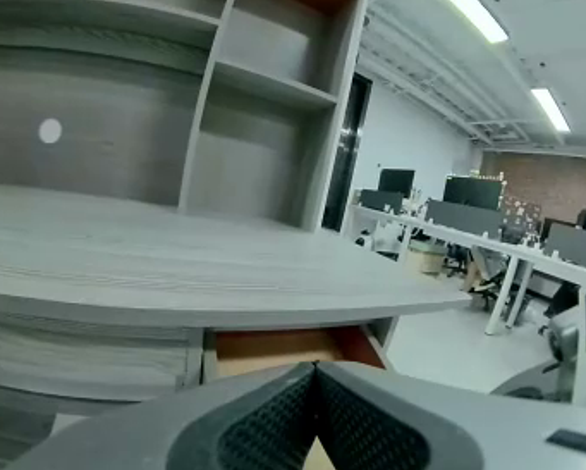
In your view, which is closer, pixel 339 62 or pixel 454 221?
pixel 339 62

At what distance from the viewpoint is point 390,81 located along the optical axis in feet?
10.536

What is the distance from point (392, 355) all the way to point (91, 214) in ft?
4.979

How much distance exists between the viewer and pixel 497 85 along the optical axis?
2.543 m

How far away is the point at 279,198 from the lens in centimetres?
60.7

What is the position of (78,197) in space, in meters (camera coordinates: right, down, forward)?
(-0.384, -0.067, 0.391)

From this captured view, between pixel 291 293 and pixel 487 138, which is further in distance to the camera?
pixel 487 138

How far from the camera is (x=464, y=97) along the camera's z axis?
3.090 m

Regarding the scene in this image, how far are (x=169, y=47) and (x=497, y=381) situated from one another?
201.8 centimetres

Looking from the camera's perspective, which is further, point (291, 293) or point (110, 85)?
point (110, 85)

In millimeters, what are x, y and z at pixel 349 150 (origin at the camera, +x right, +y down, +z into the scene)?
(793, -1193, 3503)

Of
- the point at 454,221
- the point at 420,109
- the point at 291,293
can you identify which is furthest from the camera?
the point at 420,109

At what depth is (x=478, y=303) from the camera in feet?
8.230

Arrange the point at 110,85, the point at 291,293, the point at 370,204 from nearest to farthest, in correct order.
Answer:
the point at 291,293 → the point at 110,85 → the point at 370,204

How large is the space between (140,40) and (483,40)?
303.7cm

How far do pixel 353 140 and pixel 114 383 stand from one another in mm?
3747

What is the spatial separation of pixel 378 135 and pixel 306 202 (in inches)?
136.95

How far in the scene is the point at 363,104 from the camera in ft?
11.021

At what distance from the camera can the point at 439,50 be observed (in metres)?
2.311

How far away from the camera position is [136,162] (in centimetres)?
47.7

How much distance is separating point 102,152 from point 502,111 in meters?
4.667

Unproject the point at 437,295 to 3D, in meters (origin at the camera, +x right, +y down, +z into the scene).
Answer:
(0.157, 0.066, 0.256)

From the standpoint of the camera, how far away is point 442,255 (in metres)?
2.589
